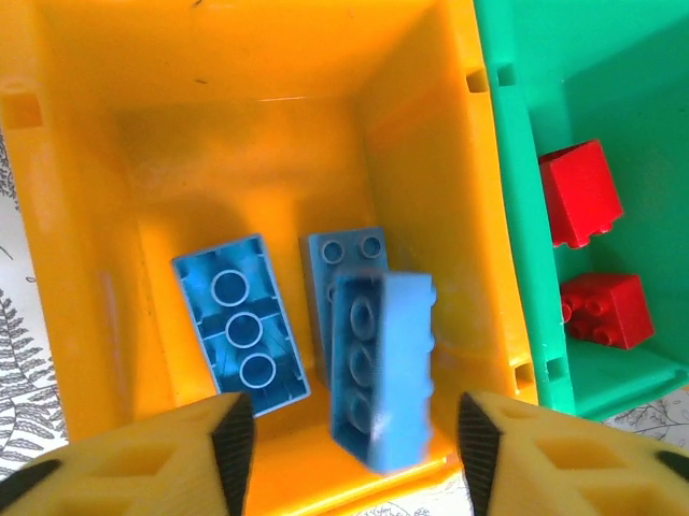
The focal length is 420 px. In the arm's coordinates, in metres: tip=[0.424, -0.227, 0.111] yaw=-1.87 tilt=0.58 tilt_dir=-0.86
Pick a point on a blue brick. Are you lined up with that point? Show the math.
Blue brick: pixel (328, 253)
Going straight down, the gripper lands at: (298, 359)
Gap right in the image ≈ 0.014 m
Gap up in the image ≈ 0.039 m
Image right, in the arm's axes = (cos(yaw), sin(yaw)) = (cos(-1.87), sin(-1.87)) = (-0.295, -0.956)
Image up, in the arm's axes = (-sin(yaw), cos(yaw)) = (0.956, -0.295)
Move = gap right × image right + gap up × image up = 0.014 × (-0.295, -0.956) + 0.039 × (0.956, -0.295) = (0.033, -0.025) m
New position = tip + move = (0.424, -0.227) + (0.033, -0.025) = (0.457, -0.252) m
Distance to move = √(0.033² + (-0.025)²) = 0.041 m
Lined up (within 0.02 m)? 0.041 ≥ 0.02, so no
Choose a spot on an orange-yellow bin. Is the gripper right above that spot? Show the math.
Orange-yellow bin: pixel (176, 128)
Going straight down, the gripper lands at: (298, 359)
Gap right in the image ≈ -0.043 m
Gap up in the image ≈ 0.088 m
Image right, in the arm's axes = (cos(yaw), sin(yaw)) = (cos(-1.87), sin(-1.87)) = (-0.295, -0.956)
Image up, in the arm's axes = (-sin(yaw), cos(yaw)) = (0.956, -0.295)
Move = gap right × image right + gap up × image up = -0.043 × (-0.295, -0.956) + 0.088 × (0.956, -0.295) = (0.097, 0.015) m
New position = tip + move = (0.424, -0.227) + (0.097, 0.015) = (0.521, -0.212) m
Distance to move = √(0.097² + 0.015²) = 0.098 m
Lined up (within 0.02 m)? 0.098 ≥ 0.02, so no
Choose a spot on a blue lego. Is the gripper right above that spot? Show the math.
Blue lego: pixel (233, 300)
Going straight down, the gripper lands at: (298, 359)
Gap right in the image ≈ -0.024 m
Gap up in the image ≈ 0.022 m
Image right, in the arm's axes = (cos(yaw), sin(yaw)) = (cos(-1.87), sin(-1.87)) = (-0.295, -0.956)
Image up, in the arm's axes = (-sin(yaw), cos(yaw)) = (0.956, -0.295)
Move = gap right × image right + gap up × image up = -0.024 × (-0.295, -0.956) + 0.022 × (0.956, -0.295) = (0.028, 0.016) m
New position = tip + move = (0.424, -0.227) + (0.028, 0.016) = (0.452, -0.211) m
Distance to move = √(0.028² + 0.016²) = 0.032 m
Lined up (within 0.02 m)? 0.032 ≥ 0.02, so no
